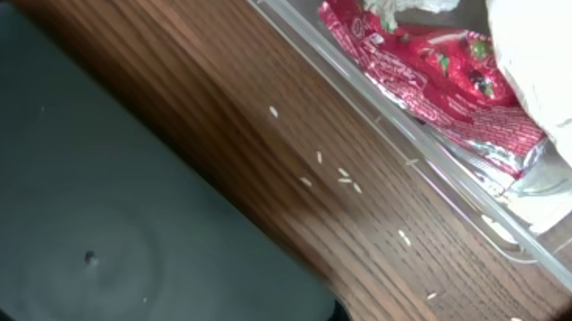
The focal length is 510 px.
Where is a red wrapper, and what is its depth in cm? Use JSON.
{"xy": [429, 66], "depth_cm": 23.2}
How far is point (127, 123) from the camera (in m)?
0.27
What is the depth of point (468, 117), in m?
0.24
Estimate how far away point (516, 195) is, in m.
0.27
